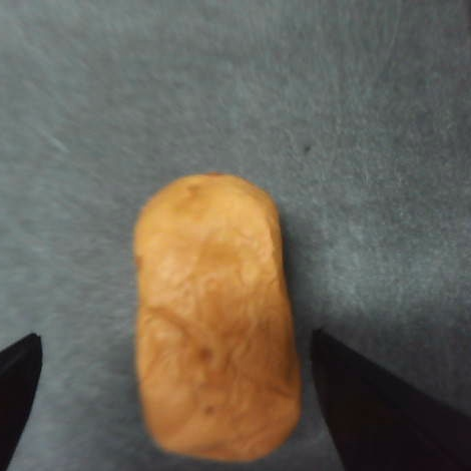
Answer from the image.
Work out how far the potato is from the camera's viewpoint.
Answer: ~12.5 cm
Hey, how wide's the potato?
Answer: ~4.6 cm
Work out how long the potato is.
Answer: ~8.4 cm
